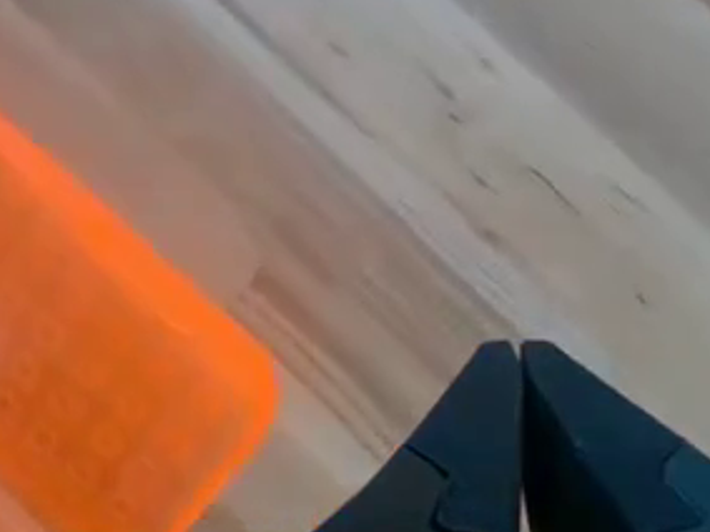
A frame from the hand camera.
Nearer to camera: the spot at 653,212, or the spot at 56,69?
The spot at 653,212.
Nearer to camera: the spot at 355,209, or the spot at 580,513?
The spot at 580,513.
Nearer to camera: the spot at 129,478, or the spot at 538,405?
The spot at 538,405.
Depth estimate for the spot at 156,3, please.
0.251 m.
